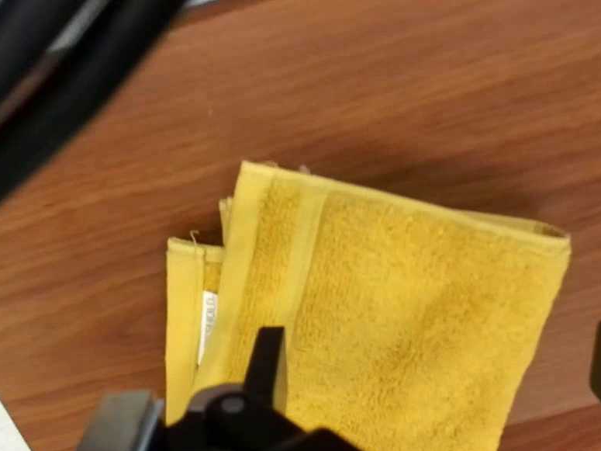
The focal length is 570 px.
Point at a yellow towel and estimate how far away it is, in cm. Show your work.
Pixel: (407, 286)
Endpoints: (167, 285), (529, 360)
Size in the image = √((529 - 167)² + (360 - 285)²) = 370 px
Actual size ≈ 16.9 cm
Depth = focal length · actual size / size in the image = 570 · 16.9 / 370 = 26.0 cm
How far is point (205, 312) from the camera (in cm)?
26.6
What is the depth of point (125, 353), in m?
0.289
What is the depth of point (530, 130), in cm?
25.4
